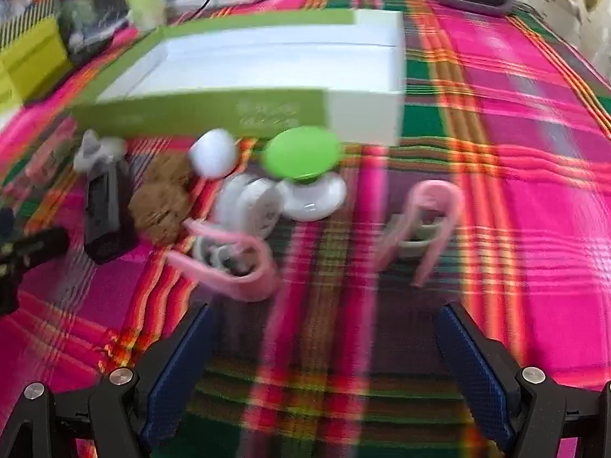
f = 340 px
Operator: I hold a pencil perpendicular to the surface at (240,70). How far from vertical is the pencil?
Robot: around 2 deg
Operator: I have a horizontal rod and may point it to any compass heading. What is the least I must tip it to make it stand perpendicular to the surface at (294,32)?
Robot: around 5 deg
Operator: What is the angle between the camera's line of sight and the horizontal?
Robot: around 53 deg
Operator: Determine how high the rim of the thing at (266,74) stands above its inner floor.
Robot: around 3.4 cm
